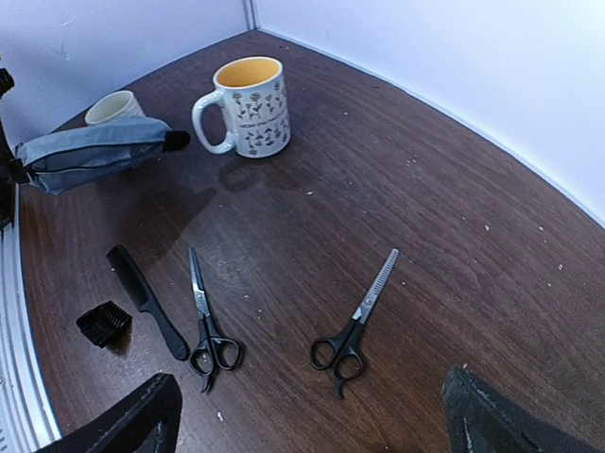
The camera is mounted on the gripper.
After turning the image 90 degrees counterclockwise, is the printed mug at column 249, row 94 below or above the scissors at column 343, row 346?
below

Which side of the scissors at column 343, row 346, right or left in the image, would need padding to protect it from a sideways knock against the printed mug at column 249, row 94?
left

